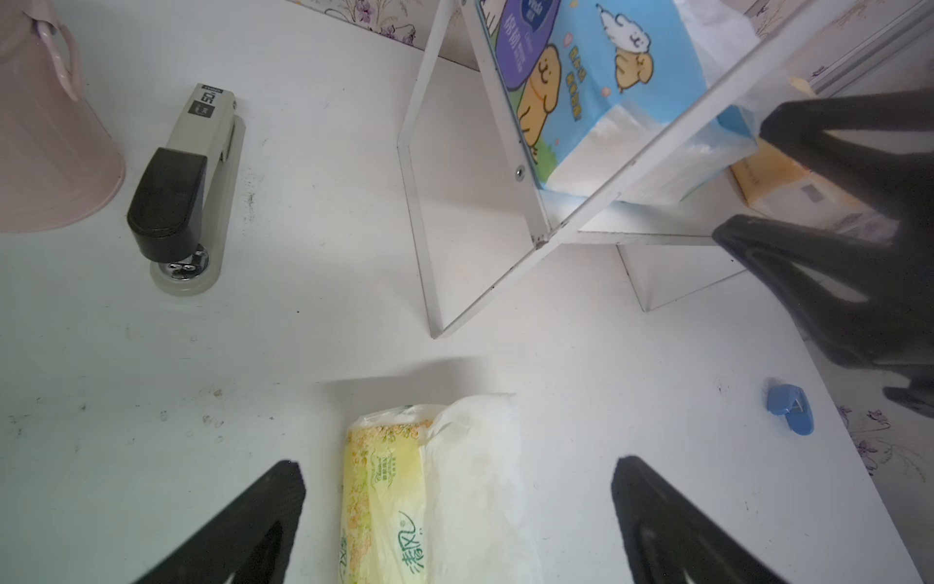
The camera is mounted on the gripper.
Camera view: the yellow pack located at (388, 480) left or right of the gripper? left
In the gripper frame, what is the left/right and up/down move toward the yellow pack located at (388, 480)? 1.7 in to the left, then 3.7 in down
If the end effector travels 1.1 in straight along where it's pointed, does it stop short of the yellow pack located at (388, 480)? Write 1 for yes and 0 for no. 1
